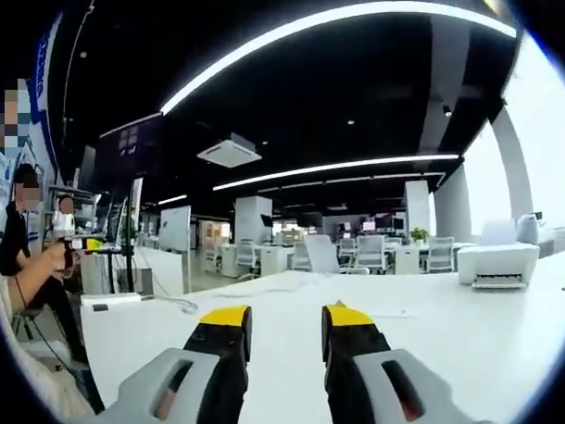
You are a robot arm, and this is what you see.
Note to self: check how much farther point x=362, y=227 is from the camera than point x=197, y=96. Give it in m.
3.04 m

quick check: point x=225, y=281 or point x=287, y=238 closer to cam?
Point x=225, y=281

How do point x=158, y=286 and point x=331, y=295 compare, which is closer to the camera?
Point x=331, y=295

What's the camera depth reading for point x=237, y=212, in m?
5.30 m

